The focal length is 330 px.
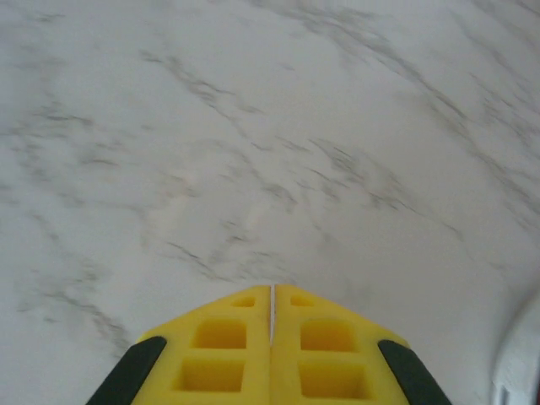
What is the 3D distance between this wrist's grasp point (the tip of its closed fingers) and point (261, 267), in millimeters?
110

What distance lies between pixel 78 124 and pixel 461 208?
280mm

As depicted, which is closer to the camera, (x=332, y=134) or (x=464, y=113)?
(x=332, y=134)

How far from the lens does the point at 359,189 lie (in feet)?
0.78

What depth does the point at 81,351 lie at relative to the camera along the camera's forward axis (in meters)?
0.17

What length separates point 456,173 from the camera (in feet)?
0.86

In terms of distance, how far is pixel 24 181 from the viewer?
193 mm

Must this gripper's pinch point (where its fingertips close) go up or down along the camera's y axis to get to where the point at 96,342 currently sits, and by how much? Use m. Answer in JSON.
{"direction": "down", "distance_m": 0.045}

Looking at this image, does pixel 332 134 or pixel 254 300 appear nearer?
pixel 254 300

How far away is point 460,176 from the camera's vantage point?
26.2cm

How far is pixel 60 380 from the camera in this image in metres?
0.16

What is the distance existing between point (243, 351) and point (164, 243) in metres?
0.15

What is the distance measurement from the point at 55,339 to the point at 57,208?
7.2 cm

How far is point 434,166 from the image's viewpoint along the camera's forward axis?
260mm

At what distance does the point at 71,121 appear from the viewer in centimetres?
21.2

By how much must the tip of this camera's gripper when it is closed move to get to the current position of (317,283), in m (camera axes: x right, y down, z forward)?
(0.030, 0.022, 0.113)

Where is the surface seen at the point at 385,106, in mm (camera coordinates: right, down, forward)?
(96, -78, 271)

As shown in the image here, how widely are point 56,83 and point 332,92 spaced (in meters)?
0.20

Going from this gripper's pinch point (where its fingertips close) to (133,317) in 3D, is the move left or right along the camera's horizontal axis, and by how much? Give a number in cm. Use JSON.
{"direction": "left", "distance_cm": 7.5}

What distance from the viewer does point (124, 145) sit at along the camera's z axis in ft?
0.70

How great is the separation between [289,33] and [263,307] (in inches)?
10.27

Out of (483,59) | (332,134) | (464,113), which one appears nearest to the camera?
(332,134)

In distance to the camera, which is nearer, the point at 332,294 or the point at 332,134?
the point at 332,294

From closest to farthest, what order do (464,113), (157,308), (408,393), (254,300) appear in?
1. (408,393)
2. (254,300)
3. (157,308)
4. (464,113)

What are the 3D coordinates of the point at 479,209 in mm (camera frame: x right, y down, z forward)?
(164, 7, 255)

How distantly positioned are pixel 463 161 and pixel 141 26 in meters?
0.28

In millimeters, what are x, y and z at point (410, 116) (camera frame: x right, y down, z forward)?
(118, -70, 273)
